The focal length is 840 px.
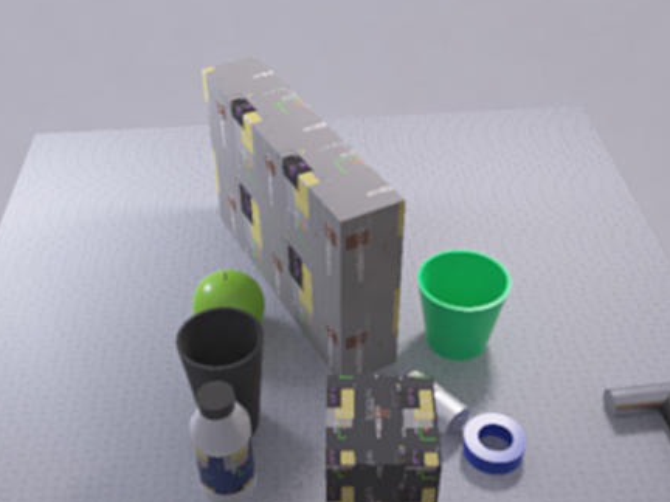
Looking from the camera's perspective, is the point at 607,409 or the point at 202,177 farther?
the point at 202,177

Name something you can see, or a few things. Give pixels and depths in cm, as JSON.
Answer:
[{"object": "cup", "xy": [462, 290], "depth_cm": 86.2}, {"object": "bottle", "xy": [222, 445], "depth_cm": 65.5}]

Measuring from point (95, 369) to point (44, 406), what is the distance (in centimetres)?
6.3

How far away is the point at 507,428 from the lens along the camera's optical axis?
74.7 cm

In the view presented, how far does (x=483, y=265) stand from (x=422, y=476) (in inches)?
14.39

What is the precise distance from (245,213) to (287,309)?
4.61 inches

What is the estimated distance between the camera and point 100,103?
259.9 cm

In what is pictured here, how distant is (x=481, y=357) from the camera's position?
84.0 cm

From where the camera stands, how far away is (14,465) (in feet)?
2.424

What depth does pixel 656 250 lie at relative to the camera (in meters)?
0.966

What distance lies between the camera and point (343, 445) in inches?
20.17

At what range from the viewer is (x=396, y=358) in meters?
0.829

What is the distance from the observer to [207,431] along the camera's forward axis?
0.654 metres

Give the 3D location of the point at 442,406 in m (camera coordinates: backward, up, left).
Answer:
(-0.750, -0.140, -0.096)

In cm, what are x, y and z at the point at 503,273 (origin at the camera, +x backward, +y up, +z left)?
(-81.8, -2.2, -16.2)

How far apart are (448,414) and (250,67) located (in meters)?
0.419
